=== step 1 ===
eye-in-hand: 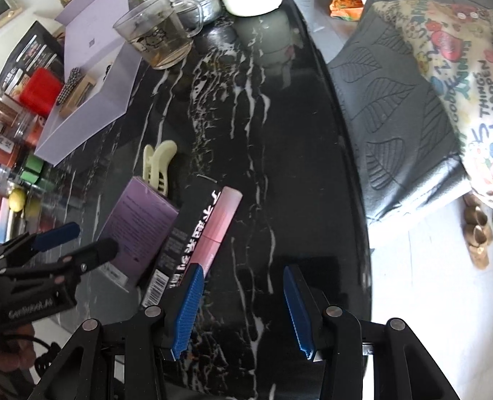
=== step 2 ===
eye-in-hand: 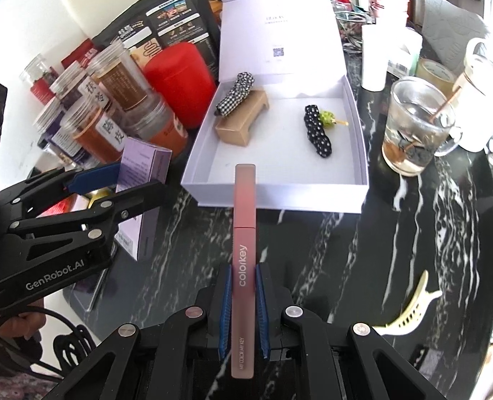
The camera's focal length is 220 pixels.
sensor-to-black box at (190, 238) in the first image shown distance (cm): 14.7
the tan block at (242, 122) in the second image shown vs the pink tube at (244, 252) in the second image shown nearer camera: pink tube
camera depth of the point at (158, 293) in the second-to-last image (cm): 13.9
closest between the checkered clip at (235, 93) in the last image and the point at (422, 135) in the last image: point at (422, 135) in the last image
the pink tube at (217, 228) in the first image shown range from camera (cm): 15.7
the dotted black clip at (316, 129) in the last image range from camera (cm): 29.5
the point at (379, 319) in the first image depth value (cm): 66.7
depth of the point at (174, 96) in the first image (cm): 24.5
